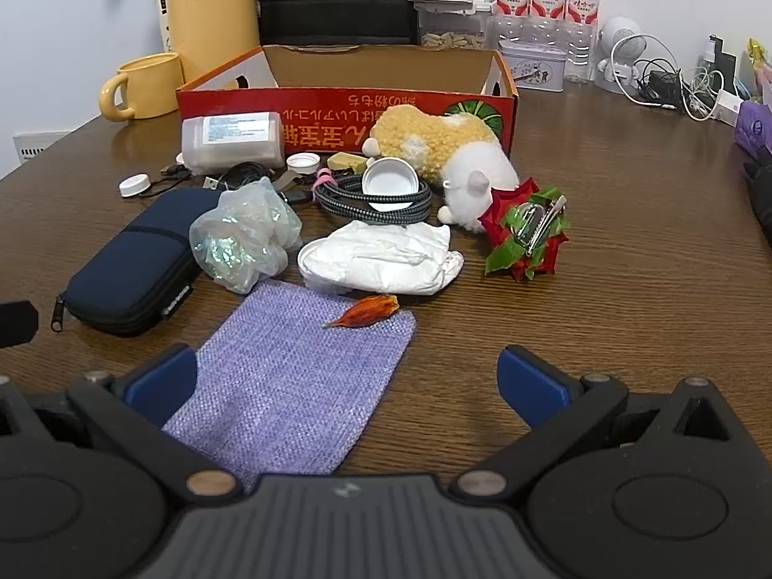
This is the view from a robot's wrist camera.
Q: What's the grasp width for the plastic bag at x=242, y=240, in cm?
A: 6.2 cm.
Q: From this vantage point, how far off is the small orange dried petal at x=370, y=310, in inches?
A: 9.4 in.
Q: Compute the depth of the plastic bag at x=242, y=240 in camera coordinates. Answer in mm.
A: 255 mm.
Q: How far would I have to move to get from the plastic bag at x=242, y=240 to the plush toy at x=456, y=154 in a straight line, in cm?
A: 17.0 cm.
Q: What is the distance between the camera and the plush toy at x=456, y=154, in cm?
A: 33.0 cm.
